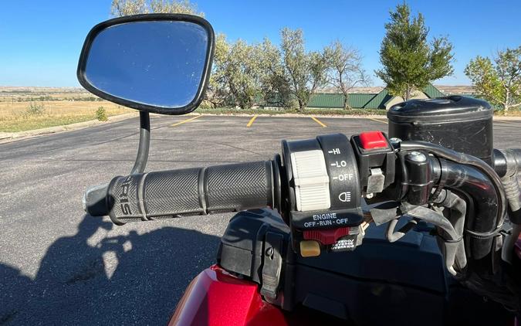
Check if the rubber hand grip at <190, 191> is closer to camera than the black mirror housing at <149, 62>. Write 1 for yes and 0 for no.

1

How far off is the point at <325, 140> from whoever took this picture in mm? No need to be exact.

about 280 millimetres

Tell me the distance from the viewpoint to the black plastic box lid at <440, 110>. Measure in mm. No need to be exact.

about 345 millimetres

